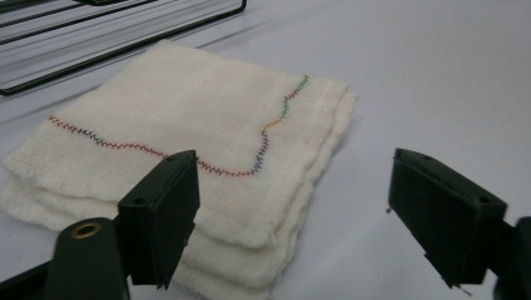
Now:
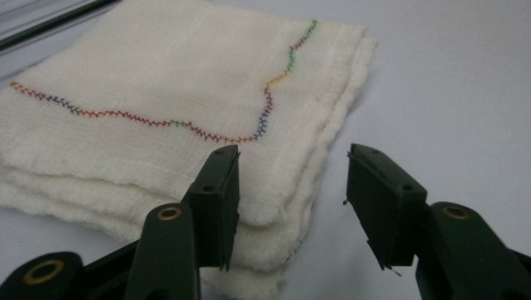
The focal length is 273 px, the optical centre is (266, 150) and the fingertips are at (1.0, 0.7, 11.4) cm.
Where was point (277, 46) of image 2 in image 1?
[274, 96]
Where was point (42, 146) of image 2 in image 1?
[69, 172]
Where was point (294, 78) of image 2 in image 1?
[288, 123]
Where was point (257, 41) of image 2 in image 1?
[257, 91]
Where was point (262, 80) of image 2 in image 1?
[260, 124]
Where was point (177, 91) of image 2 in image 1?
[186, 130]
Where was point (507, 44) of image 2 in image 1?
[469, 101]
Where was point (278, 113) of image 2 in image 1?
[273, 152]
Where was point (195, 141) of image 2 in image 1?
[201, 174]
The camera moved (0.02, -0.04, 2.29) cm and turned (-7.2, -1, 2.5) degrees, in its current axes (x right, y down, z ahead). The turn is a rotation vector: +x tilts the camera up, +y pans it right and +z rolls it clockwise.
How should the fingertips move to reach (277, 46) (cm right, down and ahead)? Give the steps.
In image 1: (274, 96)
Lens distortion: small
With the camera's turn undone = (274, 96) rotated by (7.2, 1, -2.5) degrees = (276, 59)
Parallax in y = 59 - 46 = 13 px
Pixels from centre = 59 - 150 = -91 px
Depth = (focal length × move down - pixels from centre × move ahead) / parallax = (273 × (-0.04) - (-91) × 2.29) / 13 = (-10.92 - (-208.39)) / 13 = 197.47 / 13 = 15.2 cm
Right of the camera = (x - centre x) × depth / focal length = (277 - 266) × 15.2 / 273 = 0.6 cm
Down from the camera = (y - centre y) × depth / focal length = (46 - 150) × 15.2 / 273 = -5.8 cm
Offset = (right, down, depth) - fingertips = (0.6, -5.8, 15.2) - (1.0, 0.7, 11.4) = (-0.4, -6.5, 3.8) cm
Between the fingers? no
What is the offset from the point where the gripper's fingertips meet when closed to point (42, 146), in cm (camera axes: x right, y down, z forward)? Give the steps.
In image 1: (69, 172)
Lens distortion: small
With the camera's turn undone = (69, 172) rotated by (7.2, 1, -2.5) degrees = (77, 146)
Parallax in x = 77 - 42 = 35 px
Pixels from centre = 77 - 266 = -189 px
Depth = (focal length × move right - pixels from centre × move ahead) / parallax = (273 × 0.02 - (-189) × 2.29) / 35 = (5.46 - (-432.81)) / 35 = 438.27 / 35 = 12.5 cm
Right of the camera = (x - centre x) × depth / focal length = (42 - 266) × 12.5 / 273 = -10.3 cm
Down from the camera = (y - centre y) × depth / focal length = (146 - 150) × 12.5 / 273 = -0.2 cm
Offset = (right, down, depth) - fingertips = (-10.3, -0.2, 12.5) - (1.0, 0.7, 11.4) = (-11.3, -0.9, 1.1) cm
Between the fingers? no
